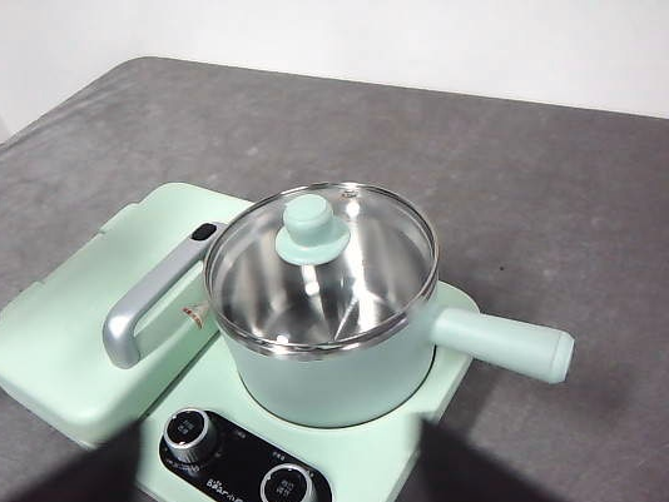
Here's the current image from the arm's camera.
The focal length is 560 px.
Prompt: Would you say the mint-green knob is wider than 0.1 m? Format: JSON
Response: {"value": false}

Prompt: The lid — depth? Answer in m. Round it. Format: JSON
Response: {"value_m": 0.36}

